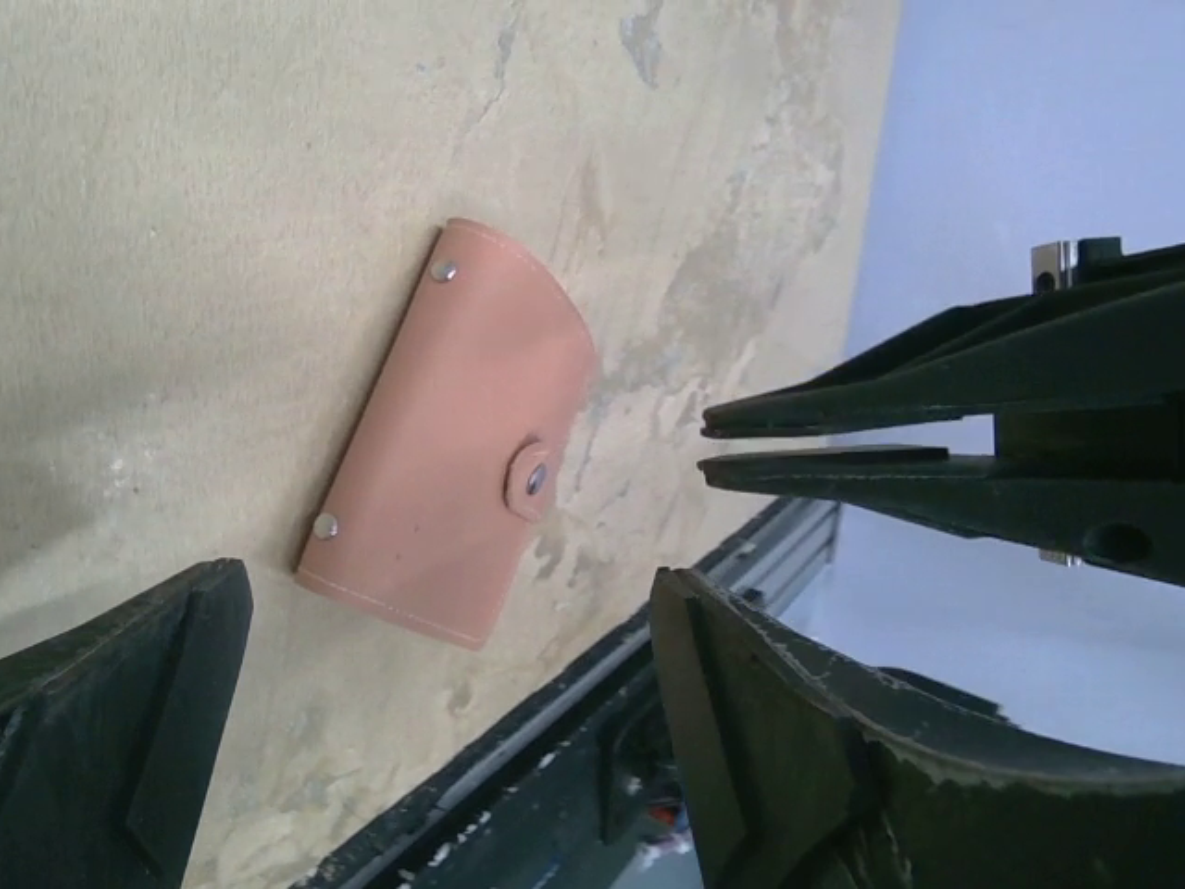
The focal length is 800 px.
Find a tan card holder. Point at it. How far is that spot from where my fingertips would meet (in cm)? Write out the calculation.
Where the fingertips would meet: at (448, 580), depth ≈ 14.8 cm
Tan card holder: at (441, 489), depth ≈ 21.5 cm
Forward = object depth - fingertip depth = 21.5 - 14.8 = 6.7 cm
Right of the fingertips ≈ -0.5 cm
Down from the fingertips ≈ -1.3 cm
Distance = sqrt(forward^2 + right^2 + down^2) = sqrt(6.7^2 + (-0.5)^2 + (-1.3)^2) = 6.8 cm
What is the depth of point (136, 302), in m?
0.157
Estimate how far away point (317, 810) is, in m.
0.237
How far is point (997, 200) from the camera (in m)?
0.553
